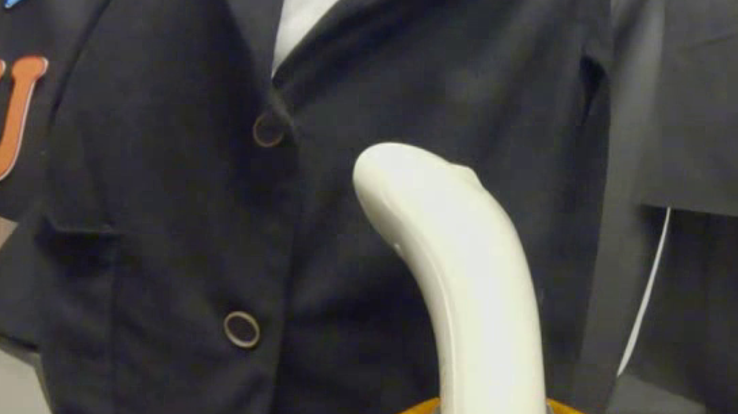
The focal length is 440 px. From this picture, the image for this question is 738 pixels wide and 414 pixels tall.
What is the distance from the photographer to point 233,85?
0.250 meters

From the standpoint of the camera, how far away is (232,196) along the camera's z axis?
25.1 cm

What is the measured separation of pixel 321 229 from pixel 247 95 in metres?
0.099

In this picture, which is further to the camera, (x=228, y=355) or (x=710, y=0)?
(x=710, y=0)

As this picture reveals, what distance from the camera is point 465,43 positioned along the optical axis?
0.883ft

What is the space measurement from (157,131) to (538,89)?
0.252m

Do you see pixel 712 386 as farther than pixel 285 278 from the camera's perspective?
Yes

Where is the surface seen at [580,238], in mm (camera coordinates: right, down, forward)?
(162, 27, 314)

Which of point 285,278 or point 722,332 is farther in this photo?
point 722,332

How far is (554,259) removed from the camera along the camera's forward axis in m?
0.296

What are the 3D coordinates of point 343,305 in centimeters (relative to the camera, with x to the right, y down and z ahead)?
(-1.6, 6.2, 24.6)

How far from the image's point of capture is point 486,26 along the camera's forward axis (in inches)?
10.76

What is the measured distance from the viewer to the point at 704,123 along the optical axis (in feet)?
1.952

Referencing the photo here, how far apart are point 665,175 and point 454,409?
78.1cm

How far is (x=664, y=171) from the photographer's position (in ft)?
2.230

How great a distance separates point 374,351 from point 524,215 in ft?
0.447

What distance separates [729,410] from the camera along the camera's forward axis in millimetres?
471
